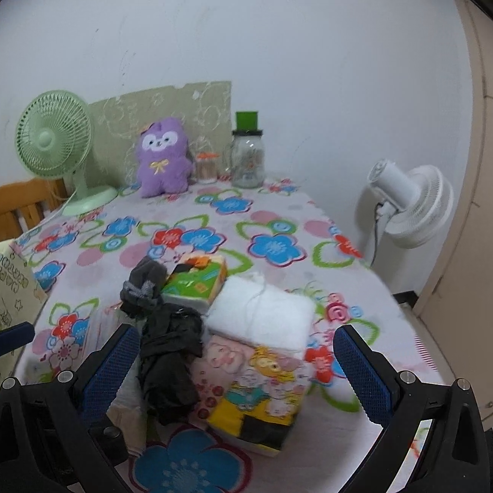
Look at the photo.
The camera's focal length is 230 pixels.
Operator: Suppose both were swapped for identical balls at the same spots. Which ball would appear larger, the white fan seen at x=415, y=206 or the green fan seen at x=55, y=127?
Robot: The green fan
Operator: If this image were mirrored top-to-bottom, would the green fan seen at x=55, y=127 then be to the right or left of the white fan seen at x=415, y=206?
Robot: Left
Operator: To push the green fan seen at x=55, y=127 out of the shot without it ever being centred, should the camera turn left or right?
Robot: Right
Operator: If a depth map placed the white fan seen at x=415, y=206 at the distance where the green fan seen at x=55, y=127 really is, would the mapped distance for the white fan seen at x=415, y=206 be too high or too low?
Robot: Too low
